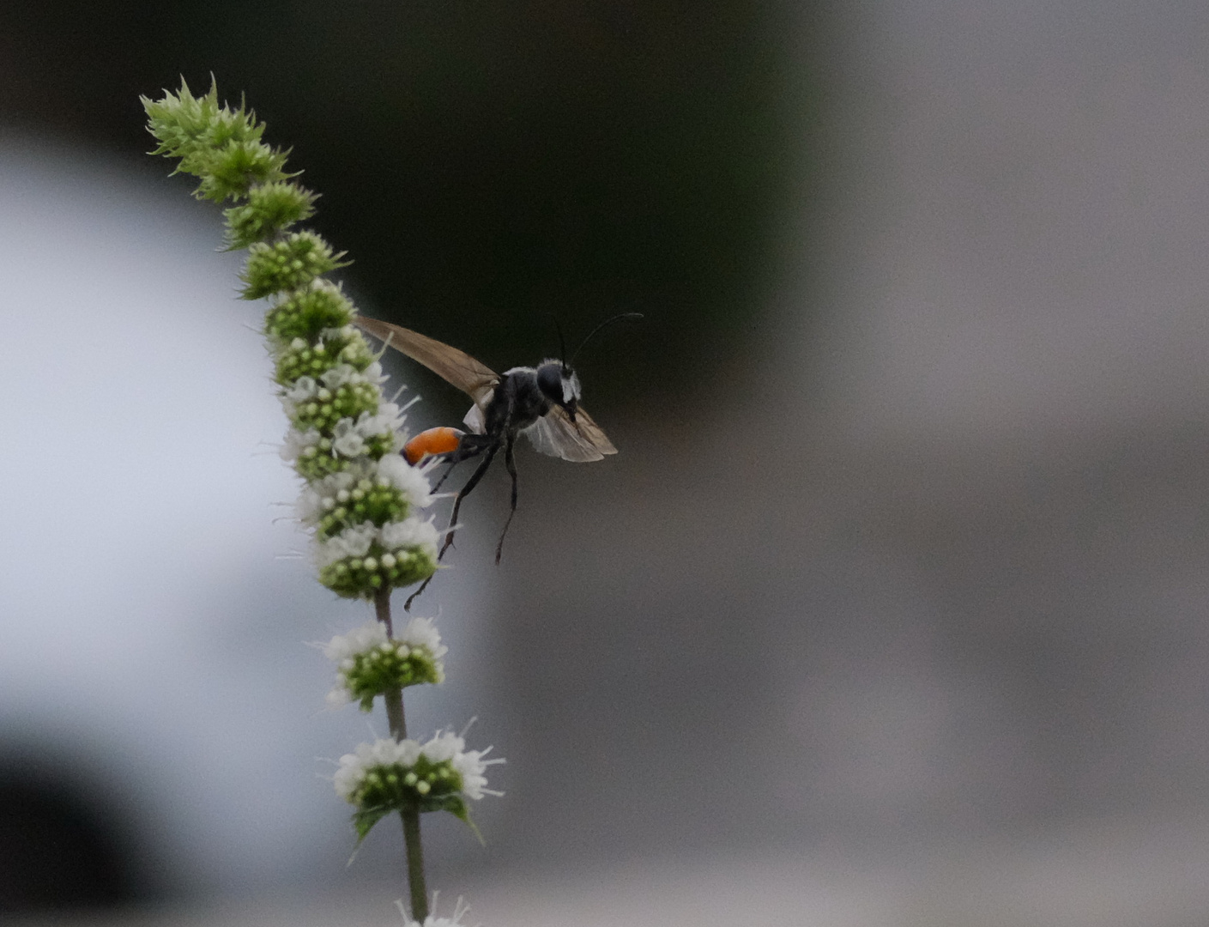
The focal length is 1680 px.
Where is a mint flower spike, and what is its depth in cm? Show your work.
Location: (312, 352)
Endpoints: (182, 81), (399, 584)
Size in pixels = √((399 - 182)² + (584 - 81)²) = 548 px
True size ≈ 3.9 cm
Distance = focal length × true size / size in pixels = 1680 × 3.9 / 548 = 12.0 cm
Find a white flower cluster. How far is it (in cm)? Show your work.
Location: (408, 759)
Endpoints: (336, 770), (502, 761)
Size in pixels = √((502 - 336)² + (770 - 761)²) = 166 px
True size ≈ 1.2 cm
Distance = focal length × true size / size in pixels = 1680 × 1.2 / 166 = 12.1 cm
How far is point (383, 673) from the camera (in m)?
0.124
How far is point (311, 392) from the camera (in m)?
0.116
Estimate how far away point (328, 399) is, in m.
0.116
